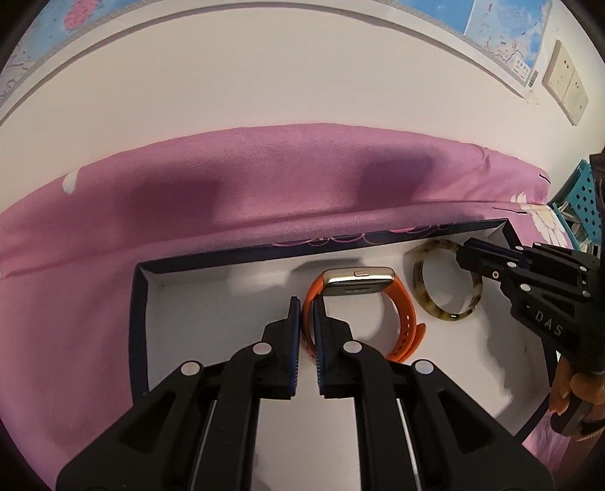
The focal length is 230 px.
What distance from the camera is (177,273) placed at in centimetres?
11.5

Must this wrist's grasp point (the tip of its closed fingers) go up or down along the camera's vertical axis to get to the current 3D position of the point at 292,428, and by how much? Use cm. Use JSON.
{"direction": "down", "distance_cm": 6.4}

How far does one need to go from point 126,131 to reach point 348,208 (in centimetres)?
20.6

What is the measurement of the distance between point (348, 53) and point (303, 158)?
0.290ft

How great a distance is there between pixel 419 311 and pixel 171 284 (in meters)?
0.160

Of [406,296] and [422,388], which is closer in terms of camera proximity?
[422,388]

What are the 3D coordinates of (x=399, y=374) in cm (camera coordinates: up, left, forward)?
(-4.7, -3.4, 6.9)

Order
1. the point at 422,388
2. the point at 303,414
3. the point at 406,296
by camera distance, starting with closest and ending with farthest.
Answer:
the point at 422,388 → the point at 303,414 → the point at 406,296

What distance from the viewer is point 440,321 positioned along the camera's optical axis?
0.443 feet

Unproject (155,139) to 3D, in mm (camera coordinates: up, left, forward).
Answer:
(79, 112, 137)

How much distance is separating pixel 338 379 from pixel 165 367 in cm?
9.7

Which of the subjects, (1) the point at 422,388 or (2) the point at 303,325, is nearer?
(1) the point at 422,388

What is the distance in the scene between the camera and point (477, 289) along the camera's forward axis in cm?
14.2

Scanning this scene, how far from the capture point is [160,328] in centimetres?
10.9

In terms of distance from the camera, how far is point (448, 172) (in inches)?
8.11

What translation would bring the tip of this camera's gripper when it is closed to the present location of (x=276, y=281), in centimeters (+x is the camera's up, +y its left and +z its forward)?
(1.2, 1.6, 0.5)

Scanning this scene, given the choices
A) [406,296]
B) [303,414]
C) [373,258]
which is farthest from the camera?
[373,258]

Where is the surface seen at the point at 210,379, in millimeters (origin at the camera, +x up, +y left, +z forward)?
(-46, 32, 65)

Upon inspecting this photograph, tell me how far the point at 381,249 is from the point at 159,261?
0.132 m

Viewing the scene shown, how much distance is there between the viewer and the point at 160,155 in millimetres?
137

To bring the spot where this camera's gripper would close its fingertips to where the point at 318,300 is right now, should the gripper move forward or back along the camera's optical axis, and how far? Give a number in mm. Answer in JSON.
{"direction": "back", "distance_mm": 18}

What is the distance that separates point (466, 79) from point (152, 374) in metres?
0.322

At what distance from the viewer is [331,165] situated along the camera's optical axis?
0.176 metres

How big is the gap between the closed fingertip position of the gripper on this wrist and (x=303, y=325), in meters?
0.018

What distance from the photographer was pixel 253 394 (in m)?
0.057

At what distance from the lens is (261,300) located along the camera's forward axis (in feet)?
0.427

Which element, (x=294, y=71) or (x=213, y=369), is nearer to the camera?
(x=213, y=369)
